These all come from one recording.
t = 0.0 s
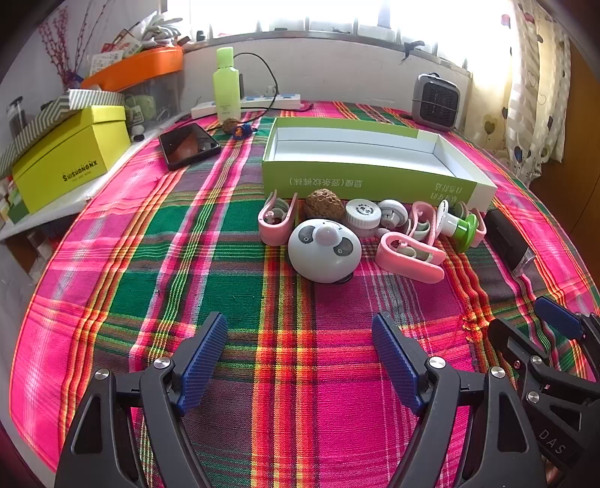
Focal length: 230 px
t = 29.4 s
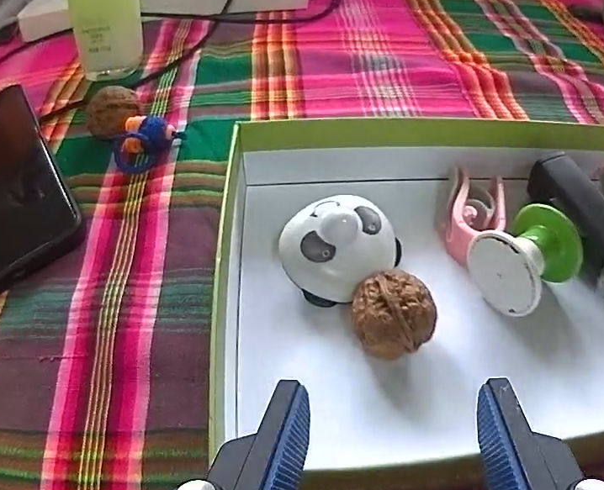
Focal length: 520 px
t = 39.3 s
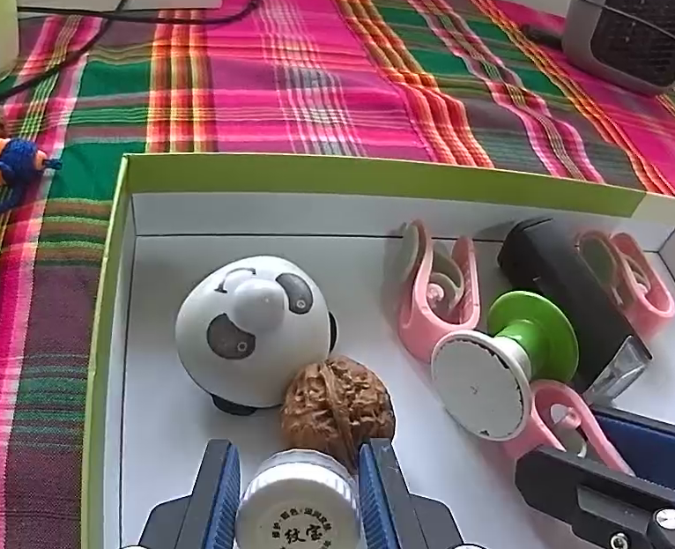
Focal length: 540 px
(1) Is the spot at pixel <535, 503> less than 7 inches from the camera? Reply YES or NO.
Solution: YES
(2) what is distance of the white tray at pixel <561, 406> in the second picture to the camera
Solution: The camera is 6.1 inches from the white tray at pixel <561, 406> in the second picture.
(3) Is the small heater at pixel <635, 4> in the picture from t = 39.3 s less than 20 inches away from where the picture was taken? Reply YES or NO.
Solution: YES
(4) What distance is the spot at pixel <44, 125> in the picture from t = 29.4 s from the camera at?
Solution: Looks like 11.2 inches.
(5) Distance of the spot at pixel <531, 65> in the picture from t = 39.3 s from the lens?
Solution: It's about 14.4 inches away.
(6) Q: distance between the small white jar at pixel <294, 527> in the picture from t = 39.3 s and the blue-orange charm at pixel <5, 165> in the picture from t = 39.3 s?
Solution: roughly 6.2 inches
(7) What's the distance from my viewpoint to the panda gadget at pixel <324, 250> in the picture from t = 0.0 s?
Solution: Roughly 5.2 inches.
